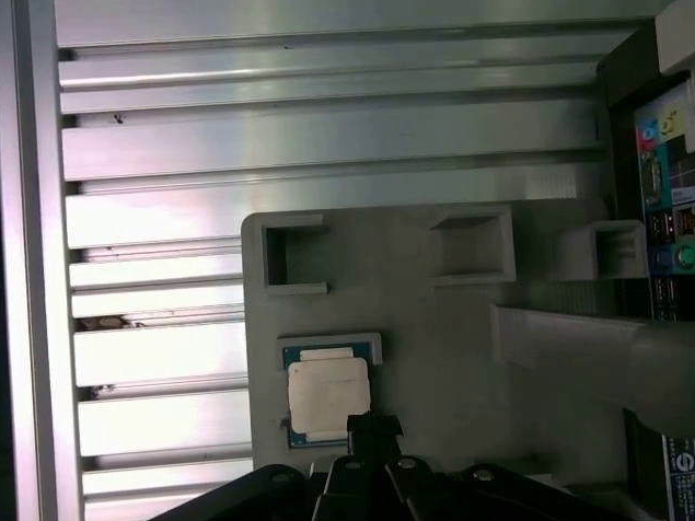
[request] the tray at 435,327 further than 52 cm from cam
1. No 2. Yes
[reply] 1
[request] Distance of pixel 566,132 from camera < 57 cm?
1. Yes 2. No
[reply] 1
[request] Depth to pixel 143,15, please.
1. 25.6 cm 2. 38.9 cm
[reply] 1
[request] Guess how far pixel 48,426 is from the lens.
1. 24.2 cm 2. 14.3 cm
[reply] 1
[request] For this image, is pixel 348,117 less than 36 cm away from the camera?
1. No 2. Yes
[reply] 2
